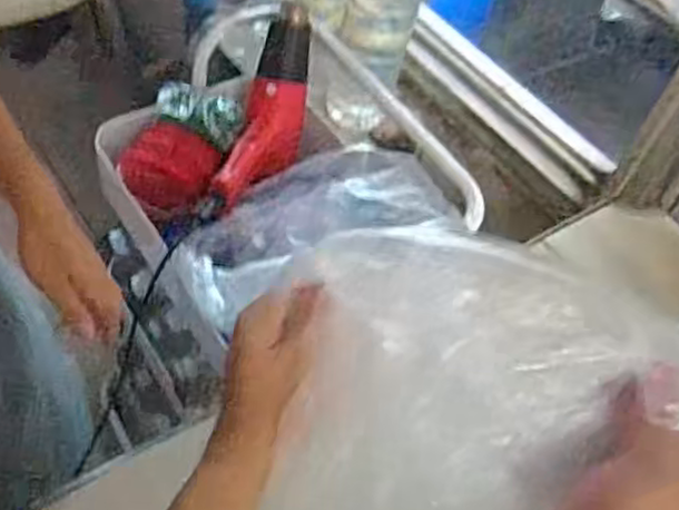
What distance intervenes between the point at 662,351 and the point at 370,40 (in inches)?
30.32

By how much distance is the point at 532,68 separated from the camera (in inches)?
107.68

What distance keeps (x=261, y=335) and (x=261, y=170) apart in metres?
0.57

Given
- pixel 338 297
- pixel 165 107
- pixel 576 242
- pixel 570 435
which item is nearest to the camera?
pixel 570 435

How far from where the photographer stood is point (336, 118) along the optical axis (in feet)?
3.98

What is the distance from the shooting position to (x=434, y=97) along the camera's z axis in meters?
1.27

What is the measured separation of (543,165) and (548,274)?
2.557 ft

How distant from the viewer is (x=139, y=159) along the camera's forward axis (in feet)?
3.35

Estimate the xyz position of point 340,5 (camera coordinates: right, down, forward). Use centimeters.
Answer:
(-0.2, -34.2, 110.5)

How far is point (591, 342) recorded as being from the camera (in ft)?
1.27

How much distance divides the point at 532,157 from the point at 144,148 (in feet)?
1.75

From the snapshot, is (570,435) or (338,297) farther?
(338,297)

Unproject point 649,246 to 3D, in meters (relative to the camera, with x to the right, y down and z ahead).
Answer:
(0.339, -0.010, 0.945)

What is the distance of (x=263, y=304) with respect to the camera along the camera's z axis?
47.8 centimetres

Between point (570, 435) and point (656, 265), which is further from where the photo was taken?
point (656, 265)

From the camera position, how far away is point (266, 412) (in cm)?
44.5

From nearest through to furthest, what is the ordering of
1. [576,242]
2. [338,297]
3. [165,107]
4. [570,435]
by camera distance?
[570,435] < [338,297] < [576,242] < [165,107]

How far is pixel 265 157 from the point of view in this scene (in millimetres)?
1011

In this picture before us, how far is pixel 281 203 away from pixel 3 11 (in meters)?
1.00

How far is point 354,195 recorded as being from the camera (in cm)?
82.8

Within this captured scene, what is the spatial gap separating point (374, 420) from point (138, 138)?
27.39 inches

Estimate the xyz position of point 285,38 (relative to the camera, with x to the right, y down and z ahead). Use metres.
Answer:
(-0.072, -0.279, 1.035)
